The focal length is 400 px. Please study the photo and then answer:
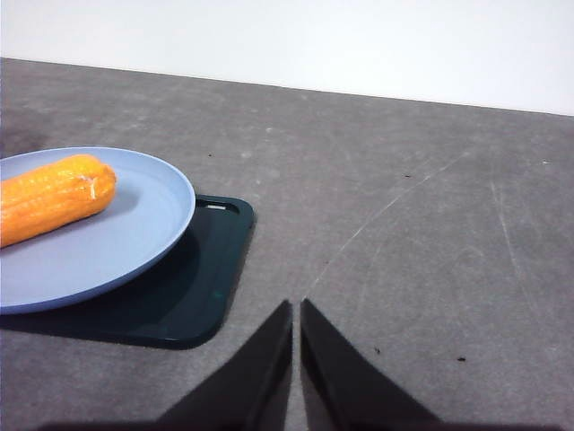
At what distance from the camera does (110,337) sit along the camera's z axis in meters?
0.240

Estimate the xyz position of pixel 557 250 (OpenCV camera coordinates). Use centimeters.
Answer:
(22.8, 3.1, 35.2)

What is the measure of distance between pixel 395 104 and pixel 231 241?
17.27 inches

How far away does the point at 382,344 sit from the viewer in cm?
25.4

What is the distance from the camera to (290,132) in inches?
20.67

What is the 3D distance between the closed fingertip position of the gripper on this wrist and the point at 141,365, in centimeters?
14.7

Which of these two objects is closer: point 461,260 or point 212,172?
point 461,260

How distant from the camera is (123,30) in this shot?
642 millimetres

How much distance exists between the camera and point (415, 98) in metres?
0.670

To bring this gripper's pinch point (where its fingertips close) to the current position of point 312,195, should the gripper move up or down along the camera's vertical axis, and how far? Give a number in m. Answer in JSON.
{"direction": "up", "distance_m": 0.048}

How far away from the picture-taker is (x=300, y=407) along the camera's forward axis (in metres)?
0.215

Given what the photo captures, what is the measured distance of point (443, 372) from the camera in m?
0.241

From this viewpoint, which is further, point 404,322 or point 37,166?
point 37,166

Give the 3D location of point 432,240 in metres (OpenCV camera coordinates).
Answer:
(0.120, 0.022, 0.351)

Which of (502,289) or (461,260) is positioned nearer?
(502,289)

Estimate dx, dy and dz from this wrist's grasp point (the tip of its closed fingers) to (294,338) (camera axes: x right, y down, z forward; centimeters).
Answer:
(-0.1, 4.8, 12.9)

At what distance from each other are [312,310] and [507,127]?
0.599 metres

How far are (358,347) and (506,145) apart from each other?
41.7 cm

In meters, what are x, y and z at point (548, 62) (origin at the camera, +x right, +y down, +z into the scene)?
(0.392, -0.234, 0.624)

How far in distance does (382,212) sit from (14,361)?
298mm

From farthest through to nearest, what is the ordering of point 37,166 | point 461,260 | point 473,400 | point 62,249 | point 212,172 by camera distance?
point 212,172 > point 37,166 > point 461,260 > point 62,249 > point 473,400

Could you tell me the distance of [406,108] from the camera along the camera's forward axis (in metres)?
0.641

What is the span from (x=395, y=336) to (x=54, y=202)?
0.251 meters

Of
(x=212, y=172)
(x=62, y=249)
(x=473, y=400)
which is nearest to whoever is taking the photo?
(x=473, y=400)

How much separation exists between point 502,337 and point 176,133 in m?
0.403

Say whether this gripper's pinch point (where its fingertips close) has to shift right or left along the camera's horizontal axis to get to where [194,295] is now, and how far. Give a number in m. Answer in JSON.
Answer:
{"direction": "left", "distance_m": 0.068}

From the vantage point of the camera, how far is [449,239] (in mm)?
354
